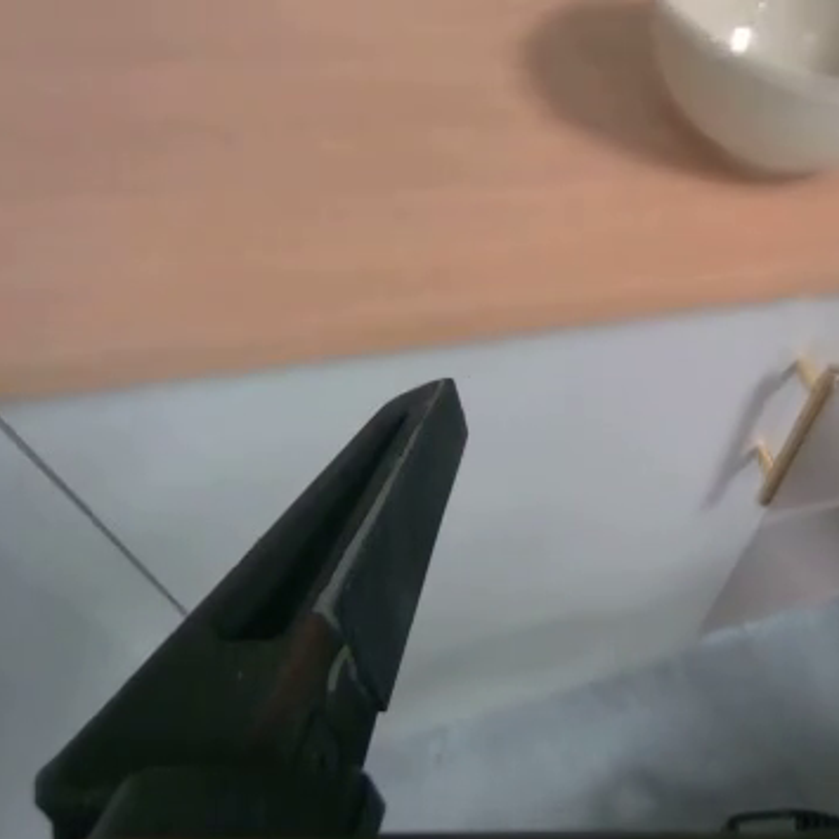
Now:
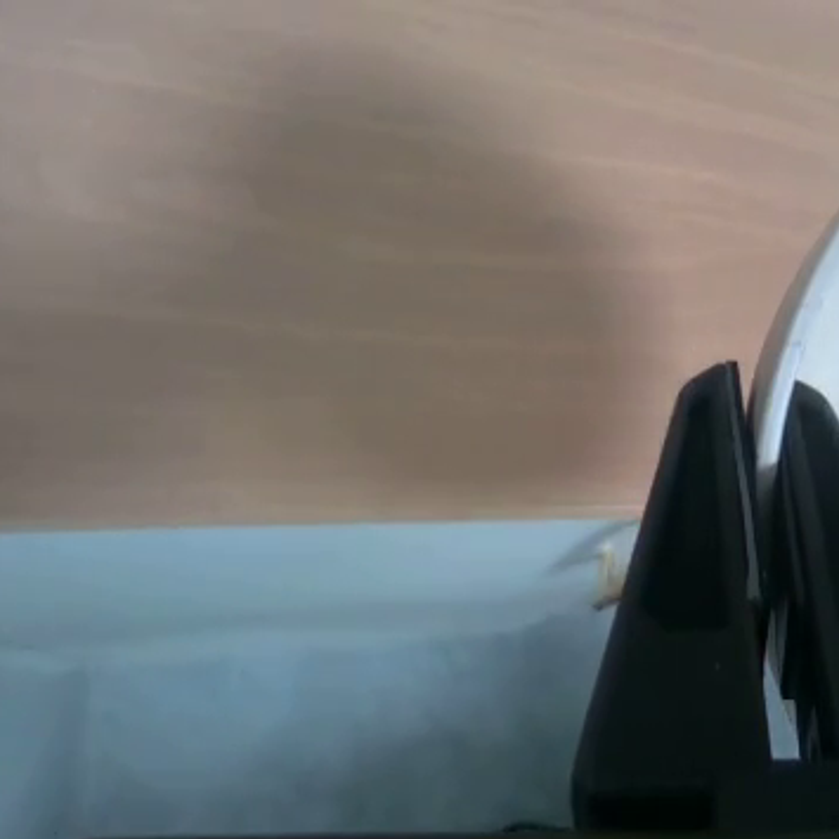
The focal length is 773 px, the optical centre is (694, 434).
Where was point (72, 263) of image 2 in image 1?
[392, 149]
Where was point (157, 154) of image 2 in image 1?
[419, 93]
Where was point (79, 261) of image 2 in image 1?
[396, 148]
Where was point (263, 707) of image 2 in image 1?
[465, 782]
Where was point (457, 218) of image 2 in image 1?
[617, 104]
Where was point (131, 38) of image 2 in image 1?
[380, 41]
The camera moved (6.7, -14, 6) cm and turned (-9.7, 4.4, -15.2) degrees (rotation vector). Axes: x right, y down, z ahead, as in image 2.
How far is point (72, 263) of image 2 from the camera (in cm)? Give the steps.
Match in image 1: (392, 149)
Lens distortion: too large to triangulate
Depth ≈ 20.1 cm
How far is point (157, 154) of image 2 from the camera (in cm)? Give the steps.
Match in image 1: (419, 93)
Lens distortion: small
With the camera's turn undone = (419, 93) rotated by (9.7, -4.4, 15.2) degrees = (450, -169)
Parallax in y = -169 - 154 = -323 px
Pixels from centre = -169 - 434 = -603 px
Depth = (focal length * move down - pixels from centre * move ahead) / parallax = (773 * (-14) - (-603) * 6) / (-323) = (-10822 - (-3618)) / (-323) = -7204 / (-323) = 22.3 cm
